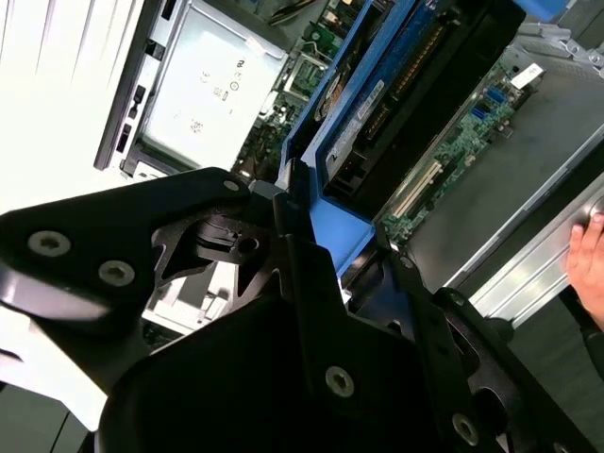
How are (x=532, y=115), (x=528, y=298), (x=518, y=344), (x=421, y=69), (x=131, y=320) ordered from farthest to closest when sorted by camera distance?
(x=518, y=344), (x=528, y=298), (x=532, y=115), (x=421, y=69), (x=131, y=320)

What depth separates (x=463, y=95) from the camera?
0.391 ft

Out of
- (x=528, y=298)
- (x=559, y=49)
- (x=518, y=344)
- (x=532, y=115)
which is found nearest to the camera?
(x=559, y=49)

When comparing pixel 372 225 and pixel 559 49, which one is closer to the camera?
pixel 372 225

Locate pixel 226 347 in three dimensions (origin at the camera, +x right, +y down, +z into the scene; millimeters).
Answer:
(-14, 23, 69)

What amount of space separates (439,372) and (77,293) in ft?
0.24

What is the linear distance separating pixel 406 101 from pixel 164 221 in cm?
8.6

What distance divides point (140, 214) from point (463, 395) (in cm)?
8.0

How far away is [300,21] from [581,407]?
2.61 meters

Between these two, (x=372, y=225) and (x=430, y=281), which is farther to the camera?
(x=430, y=281)

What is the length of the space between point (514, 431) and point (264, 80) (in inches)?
10.41

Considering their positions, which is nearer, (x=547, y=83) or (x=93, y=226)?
(x=93, y=226)

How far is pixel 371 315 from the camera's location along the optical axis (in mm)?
120

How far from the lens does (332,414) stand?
0.200ft

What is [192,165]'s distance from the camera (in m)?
0.32

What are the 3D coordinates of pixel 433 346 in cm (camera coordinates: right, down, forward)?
(3.1, 2.9, 8.7)

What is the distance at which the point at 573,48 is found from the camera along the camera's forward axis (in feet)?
0.91

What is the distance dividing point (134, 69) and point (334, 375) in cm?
28.0

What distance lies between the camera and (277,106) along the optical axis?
43.1 centimetres

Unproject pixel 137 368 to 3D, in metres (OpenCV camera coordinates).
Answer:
(-0.027, 0.023, 0.060)

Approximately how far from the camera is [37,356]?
0.220 feet

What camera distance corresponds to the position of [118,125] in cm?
29.4

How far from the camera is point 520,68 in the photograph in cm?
41.0
